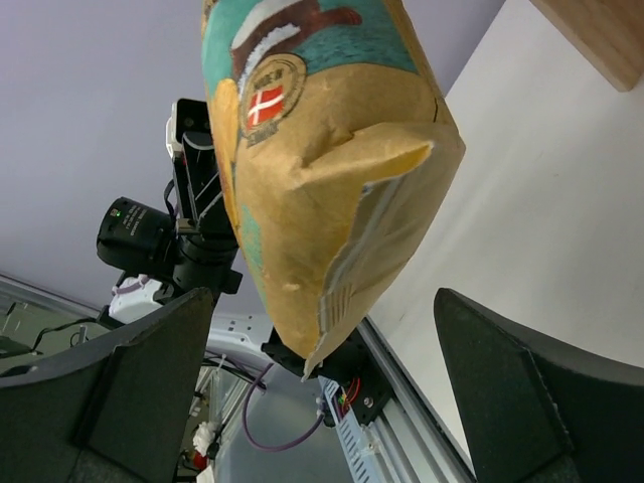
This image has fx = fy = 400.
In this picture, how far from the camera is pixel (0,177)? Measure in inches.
The depth is 27.8 inches.

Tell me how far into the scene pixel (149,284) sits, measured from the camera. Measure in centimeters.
Depth: 48.3 centimeters.

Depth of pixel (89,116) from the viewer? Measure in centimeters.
69.9 centimeters or so.

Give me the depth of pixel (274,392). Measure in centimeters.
That's 83.4 centimeters.

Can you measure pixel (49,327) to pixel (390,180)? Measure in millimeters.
951 millimeters

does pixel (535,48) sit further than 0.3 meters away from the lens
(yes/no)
Yes.

